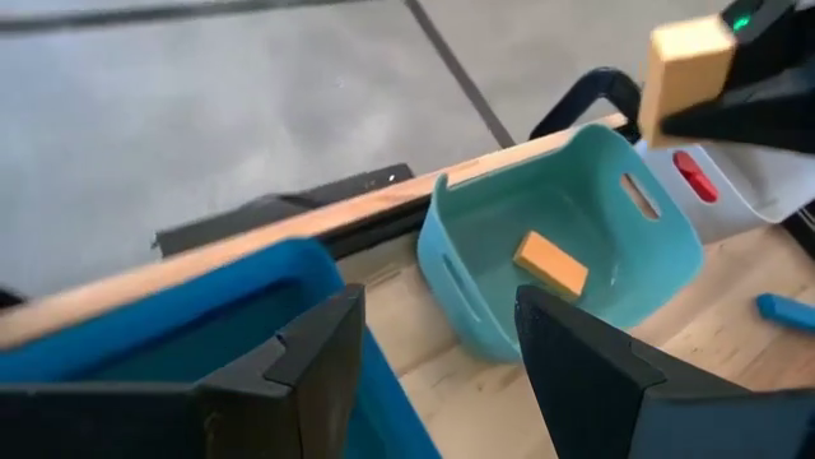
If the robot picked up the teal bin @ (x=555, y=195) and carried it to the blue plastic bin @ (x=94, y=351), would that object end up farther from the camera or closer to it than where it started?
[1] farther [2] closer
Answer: 2
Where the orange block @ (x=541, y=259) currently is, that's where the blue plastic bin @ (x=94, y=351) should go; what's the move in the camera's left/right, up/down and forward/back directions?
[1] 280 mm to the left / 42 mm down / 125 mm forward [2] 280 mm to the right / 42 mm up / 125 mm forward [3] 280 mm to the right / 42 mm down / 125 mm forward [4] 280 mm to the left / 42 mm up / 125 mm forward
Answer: 2
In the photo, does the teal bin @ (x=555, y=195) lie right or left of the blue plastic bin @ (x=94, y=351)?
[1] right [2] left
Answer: 1
